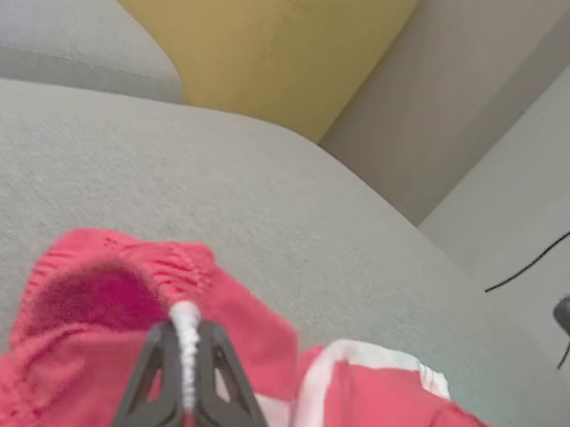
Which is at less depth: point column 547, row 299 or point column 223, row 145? Pretty sure it's point column 223, row 145.
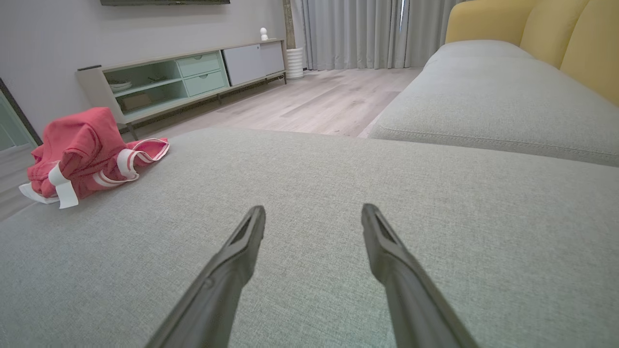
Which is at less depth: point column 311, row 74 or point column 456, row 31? Pretty sure it's point column 456, row 31.
